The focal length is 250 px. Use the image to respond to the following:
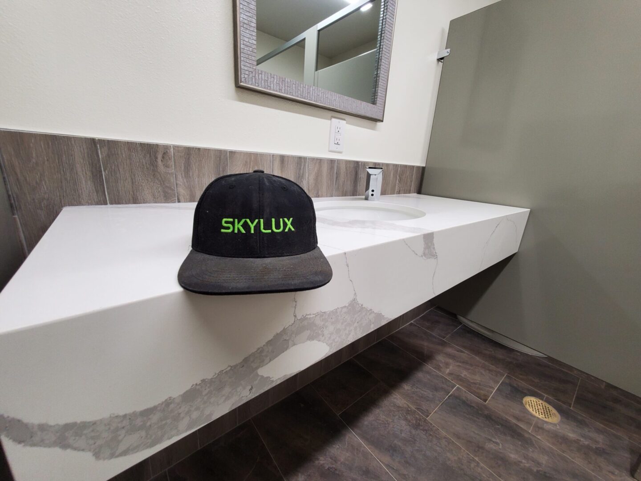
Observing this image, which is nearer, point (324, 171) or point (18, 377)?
point (18, 377)

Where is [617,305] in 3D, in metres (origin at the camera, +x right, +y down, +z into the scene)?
(1.15, 0.25, 0.99)

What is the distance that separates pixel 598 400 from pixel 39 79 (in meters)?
2.08

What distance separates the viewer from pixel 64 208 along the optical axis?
1.93 ft

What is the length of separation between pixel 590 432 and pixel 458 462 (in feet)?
1.84

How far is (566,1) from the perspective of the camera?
974 millimetres

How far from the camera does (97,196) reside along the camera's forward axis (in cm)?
62

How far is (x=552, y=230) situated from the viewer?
3.62ft

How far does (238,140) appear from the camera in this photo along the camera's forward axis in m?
0.80

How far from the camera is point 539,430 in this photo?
35.9 inches

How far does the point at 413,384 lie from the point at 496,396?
327 mm

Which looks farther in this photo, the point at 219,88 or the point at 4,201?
the point at 219,88

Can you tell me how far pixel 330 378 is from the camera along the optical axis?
1139 millimetres

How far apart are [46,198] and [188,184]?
0.97 ft

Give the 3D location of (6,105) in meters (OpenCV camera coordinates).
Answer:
(-0.64, -0.27, 0.52)

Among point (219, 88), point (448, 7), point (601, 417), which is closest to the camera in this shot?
point (219, 88)

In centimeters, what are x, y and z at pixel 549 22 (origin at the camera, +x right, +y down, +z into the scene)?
(92, -87, 102)

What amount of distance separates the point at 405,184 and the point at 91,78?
1.29 meters

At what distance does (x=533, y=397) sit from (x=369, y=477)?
803 mm

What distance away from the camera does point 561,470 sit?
79 centimetres

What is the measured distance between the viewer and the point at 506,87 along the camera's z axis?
115 centimetres

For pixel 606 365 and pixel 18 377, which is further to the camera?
pixel 606 365

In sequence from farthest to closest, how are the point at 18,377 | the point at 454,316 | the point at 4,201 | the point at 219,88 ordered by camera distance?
1. the point at 454,316
2. the point at 219,88
3. the point at 4,201
4. the point at 18,377
